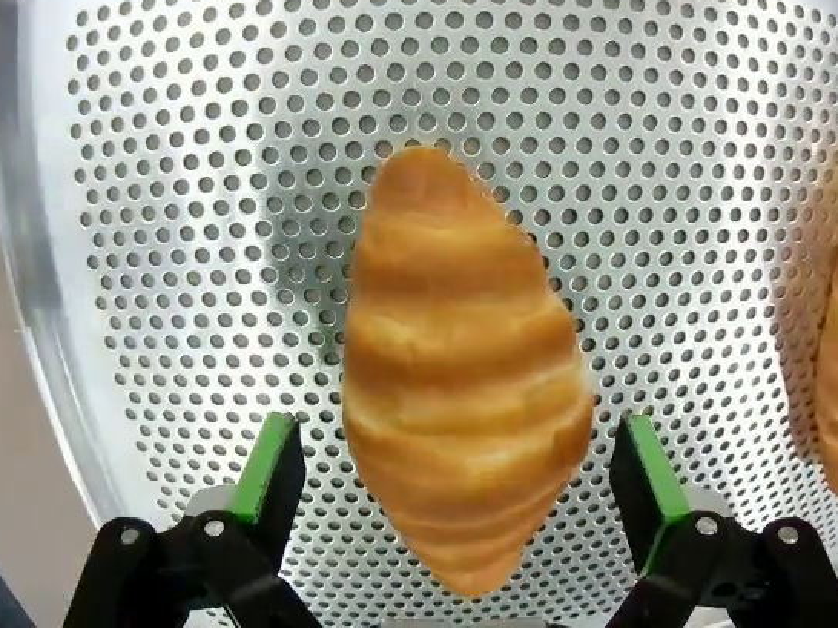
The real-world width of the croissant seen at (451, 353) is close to 6 centimetres.
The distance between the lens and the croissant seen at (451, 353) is 13 centimetres.
